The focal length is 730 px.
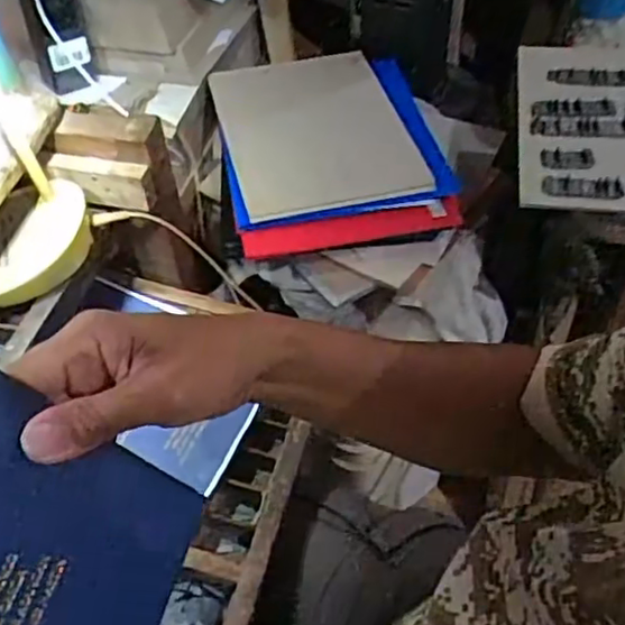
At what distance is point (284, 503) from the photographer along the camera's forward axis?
25.07 inches

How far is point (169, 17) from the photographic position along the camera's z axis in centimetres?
91.4

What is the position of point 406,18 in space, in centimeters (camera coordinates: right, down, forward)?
(15.4, -48.3, 120.7)

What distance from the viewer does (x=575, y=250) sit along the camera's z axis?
706 millimetres

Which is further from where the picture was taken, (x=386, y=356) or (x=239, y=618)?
(x=239, y=618)

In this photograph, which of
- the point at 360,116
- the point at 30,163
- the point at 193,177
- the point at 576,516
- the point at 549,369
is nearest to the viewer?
the point at 576,516

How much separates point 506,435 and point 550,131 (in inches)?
16.41

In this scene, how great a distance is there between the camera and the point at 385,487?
67.8 cm

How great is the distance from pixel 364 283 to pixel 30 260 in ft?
1.123

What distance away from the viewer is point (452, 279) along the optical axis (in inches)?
31.83

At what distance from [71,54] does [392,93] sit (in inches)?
15.62

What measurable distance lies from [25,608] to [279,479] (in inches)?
13.68

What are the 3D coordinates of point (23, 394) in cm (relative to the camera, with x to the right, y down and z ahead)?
(-13.2, 3.7, 32.7)

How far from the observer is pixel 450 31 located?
1225mm

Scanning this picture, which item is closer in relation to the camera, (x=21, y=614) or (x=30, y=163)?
(x=21, y=614)

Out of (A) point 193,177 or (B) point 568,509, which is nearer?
(B) point 568,509

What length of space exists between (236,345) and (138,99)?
26.13 inches

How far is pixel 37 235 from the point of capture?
2.173 ft

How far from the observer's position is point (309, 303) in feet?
2.955

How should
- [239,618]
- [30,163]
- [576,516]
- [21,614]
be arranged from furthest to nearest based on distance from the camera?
[30,163], [239,618], [576,516], [21,614]

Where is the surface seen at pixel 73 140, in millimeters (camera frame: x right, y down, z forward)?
(-228, -163, 688)

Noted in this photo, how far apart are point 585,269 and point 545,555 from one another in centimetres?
39.8

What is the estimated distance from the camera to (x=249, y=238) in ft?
2.522
